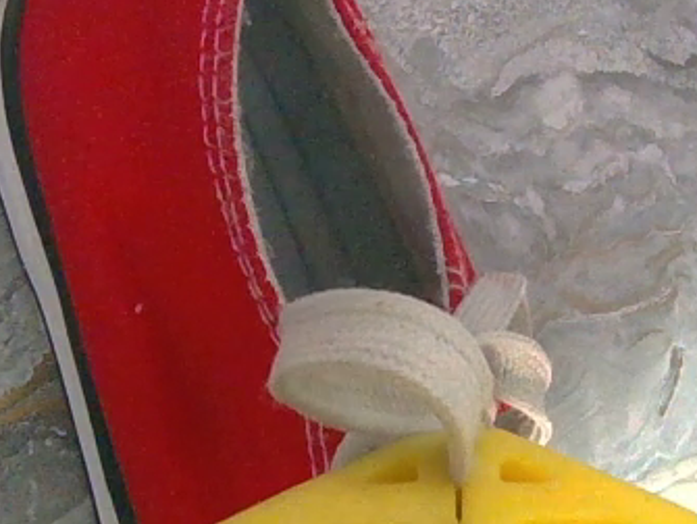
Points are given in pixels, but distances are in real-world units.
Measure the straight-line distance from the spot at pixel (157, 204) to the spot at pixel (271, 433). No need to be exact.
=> 4 centimeters
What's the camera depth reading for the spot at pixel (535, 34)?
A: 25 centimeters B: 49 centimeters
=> A: 25 centimeters
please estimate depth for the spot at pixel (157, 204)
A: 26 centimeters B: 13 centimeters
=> B: 13 centimeters
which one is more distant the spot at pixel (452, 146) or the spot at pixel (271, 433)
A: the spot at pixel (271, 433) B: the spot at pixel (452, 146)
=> B: the spot at pixel (452, 146)
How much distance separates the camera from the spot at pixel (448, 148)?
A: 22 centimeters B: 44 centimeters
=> A: 22 centimeters
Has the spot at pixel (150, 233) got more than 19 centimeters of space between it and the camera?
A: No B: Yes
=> A: No
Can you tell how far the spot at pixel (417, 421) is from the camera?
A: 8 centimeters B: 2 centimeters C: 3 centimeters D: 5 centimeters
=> A: 8 centimeters
